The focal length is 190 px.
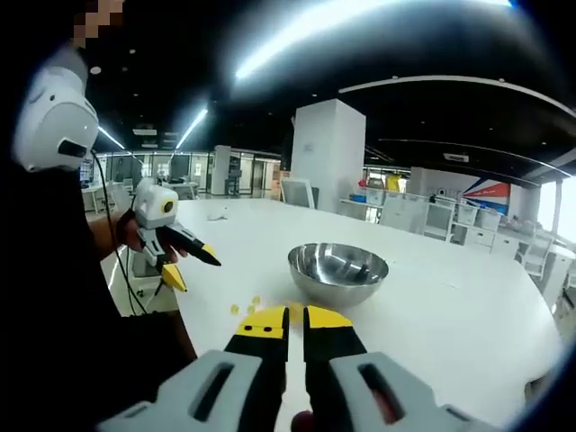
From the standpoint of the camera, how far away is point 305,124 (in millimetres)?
3449

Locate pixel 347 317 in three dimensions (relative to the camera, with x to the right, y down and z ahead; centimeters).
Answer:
(9.4, 18.6, 30.9)

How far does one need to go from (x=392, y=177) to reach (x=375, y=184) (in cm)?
28.0

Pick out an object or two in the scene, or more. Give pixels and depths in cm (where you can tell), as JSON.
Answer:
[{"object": "table", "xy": [450, 315]}, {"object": "loose candies", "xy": [250, 308], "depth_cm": 31.7}, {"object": "stainless steel bowl", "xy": [337, 273], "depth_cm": 39.4}]

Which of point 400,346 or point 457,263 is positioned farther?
point 457,263

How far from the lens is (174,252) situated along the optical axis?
1.030 ft

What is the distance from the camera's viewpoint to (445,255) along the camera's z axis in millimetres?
634

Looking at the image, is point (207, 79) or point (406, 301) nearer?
point (406, 301)

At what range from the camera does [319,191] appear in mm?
3331

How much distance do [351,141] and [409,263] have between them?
3.259 metres

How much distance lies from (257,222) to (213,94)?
360.3 centimetres

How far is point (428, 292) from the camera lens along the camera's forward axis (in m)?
0.368

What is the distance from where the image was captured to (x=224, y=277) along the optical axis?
0.410 metres

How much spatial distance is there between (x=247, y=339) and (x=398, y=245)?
0.844 m

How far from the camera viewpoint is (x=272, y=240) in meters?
0.722

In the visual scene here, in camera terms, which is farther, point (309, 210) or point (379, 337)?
point (309, 210)

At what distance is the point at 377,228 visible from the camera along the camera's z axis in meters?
1.089

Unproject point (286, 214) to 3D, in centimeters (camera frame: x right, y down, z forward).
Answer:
(-6.9, -1.5, 127.9)
